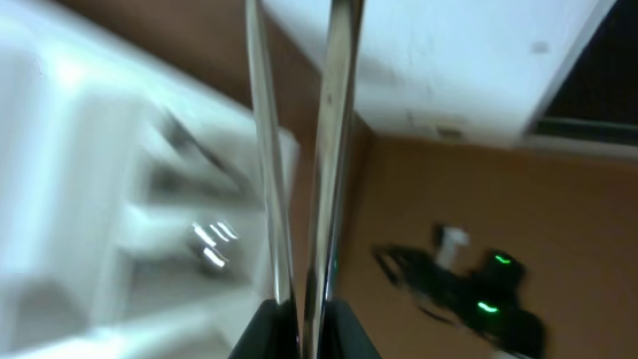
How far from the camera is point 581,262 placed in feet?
2.424

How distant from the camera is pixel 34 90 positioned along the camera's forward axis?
0.233m

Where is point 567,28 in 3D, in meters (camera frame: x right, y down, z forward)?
(0.273, -0.167, 0.418)

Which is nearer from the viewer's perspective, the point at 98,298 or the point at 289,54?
the point at 98,298

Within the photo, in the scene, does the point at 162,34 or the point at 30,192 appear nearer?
the point at 30,192

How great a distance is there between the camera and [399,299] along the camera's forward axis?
2.797 ft

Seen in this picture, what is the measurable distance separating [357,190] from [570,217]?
444 mm

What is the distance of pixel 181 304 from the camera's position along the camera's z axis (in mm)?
397

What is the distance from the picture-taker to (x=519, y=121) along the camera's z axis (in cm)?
67.1

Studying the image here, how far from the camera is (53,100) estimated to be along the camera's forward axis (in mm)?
239

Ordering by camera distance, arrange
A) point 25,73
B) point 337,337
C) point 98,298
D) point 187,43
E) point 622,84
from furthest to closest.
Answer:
1. point 622,84
2. point 187,43
3. point 98,298
4. point 25,73
5. point 337,337

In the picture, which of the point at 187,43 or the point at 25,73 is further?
the point at 187,43

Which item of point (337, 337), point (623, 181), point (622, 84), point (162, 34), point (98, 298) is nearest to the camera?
point (337, 337)

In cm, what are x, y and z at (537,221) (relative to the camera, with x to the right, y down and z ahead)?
(45.6, 8.9, 78.7)

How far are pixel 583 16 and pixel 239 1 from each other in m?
0.371

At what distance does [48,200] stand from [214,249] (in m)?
0.197

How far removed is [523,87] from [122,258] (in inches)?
22.22

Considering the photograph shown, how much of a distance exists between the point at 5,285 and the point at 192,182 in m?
0.181

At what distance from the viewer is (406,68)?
0.554 metres

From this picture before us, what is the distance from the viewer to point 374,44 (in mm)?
506

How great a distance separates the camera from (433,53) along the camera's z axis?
19.85 inches

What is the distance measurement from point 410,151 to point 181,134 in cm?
67.7

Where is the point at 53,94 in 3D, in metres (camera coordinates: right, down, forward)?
(-0.174, -0.056, 0.237)
